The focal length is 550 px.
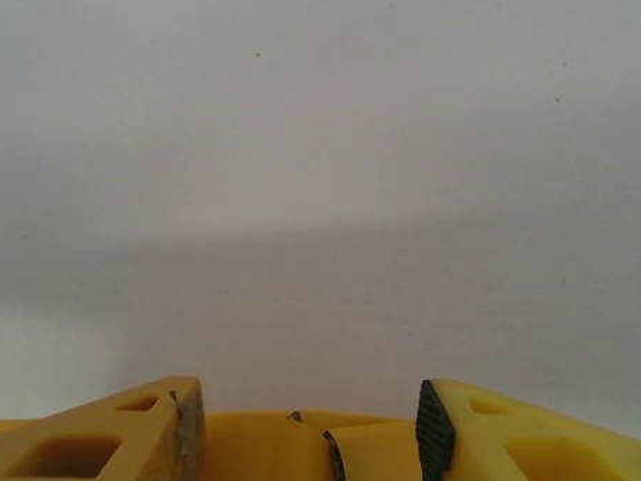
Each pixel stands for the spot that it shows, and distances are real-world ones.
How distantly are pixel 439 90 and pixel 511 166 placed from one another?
4.2cm

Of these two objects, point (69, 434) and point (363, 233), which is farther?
point (363, 233)

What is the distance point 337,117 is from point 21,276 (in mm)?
188

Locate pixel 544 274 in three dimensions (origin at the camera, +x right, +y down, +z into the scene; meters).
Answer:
(0.073, 0.011, 0.181)

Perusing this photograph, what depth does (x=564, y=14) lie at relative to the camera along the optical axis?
0.648 ft

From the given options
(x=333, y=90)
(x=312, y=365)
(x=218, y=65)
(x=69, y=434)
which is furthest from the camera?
(x=218, y=65)

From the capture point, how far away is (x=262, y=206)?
0.23 meters

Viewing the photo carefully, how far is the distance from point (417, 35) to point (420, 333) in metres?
0.12

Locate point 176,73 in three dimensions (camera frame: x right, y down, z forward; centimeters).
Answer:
(-7.4, -8.6, 27.4)

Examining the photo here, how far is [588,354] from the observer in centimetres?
17.1

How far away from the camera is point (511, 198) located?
0.19 m

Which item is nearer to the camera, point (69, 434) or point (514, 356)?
point (69, 434)

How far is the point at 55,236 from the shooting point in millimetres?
283

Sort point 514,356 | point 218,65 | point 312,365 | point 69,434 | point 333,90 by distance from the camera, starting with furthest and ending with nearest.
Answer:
point 218,65
point 333,90
point 312,365
point 514,356
point 69,434

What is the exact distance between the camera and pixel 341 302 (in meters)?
0.21

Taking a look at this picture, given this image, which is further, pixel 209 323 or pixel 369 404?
pixel 209 323

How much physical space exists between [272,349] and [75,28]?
238mm

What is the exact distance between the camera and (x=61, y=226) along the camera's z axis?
283 mm

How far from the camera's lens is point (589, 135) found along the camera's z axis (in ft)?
0.61

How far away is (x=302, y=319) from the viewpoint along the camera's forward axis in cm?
21.4

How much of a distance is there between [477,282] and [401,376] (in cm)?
4.2

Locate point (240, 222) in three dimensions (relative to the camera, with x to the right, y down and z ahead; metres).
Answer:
(-0.034, -0.008, 0.236)
